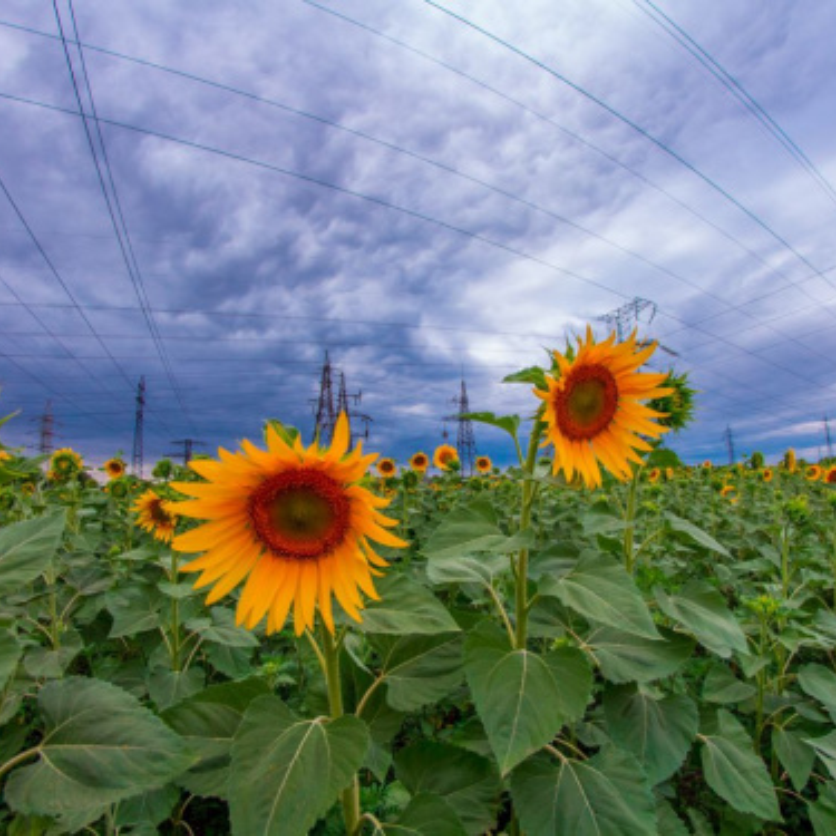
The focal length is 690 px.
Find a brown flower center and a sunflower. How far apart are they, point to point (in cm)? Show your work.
Brown flower center: pixel (299, 513), depth ≈ 71.8 cm
Sunflower: pixel (286, 529), depth ≈ 71.9 cm
Gap in the image plane ≈ 2.2 cm
Depth gap = 71.9 − 71.8 = 0.1 cm
Straight-line distance = √(gap in the image plane² + depth gap²) = √(2.2² + 0.1²) = 2.2 cm
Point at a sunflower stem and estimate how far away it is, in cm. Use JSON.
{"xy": [522, 529], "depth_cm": 77.5}
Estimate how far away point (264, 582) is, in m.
0.721
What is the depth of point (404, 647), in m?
0.787
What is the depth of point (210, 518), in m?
0.702
